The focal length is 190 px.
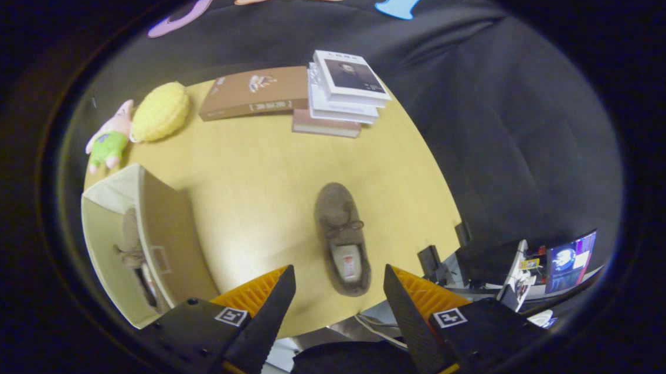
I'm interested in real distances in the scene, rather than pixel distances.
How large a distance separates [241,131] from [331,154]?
223mm

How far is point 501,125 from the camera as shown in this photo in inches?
22.82

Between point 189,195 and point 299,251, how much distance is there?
0.848ft

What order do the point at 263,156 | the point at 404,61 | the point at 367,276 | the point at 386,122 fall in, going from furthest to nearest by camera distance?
the point at 404,61, the point at 386,122, the point at 263,156, the point at 367,276

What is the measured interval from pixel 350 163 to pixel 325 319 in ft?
1.303

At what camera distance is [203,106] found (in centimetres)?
34.7

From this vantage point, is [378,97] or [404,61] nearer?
[378,97]

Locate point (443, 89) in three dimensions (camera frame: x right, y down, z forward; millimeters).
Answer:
(577, -618, 782)

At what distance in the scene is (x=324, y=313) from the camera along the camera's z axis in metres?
0.296

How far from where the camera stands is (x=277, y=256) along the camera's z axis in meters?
0.318

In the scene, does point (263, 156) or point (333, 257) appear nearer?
point (333, 257)

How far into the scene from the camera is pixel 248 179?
358mm

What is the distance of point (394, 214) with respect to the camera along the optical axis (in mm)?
422

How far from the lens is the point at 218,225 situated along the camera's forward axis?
1.002 ft

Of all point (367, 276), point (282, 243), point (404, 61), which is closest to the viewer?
point (367, 276)

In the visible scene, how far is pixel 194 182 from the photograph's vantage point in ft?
1.048

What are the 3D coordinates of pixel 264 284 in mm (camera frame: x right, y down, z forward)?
(-45, 70, 102)

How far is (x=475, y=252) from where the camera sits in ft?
3.235

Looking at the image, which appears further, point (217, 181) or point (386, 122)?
point (386, 122)

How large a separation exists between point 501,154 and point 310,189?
89.0 centimetres

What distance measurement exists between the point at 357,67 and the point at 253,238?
1.881 feet

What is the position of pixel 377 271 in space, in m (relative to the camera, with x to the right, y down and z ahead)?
(0.090, 0.202, 0.357)

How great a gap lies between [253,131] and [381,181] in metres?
0.330
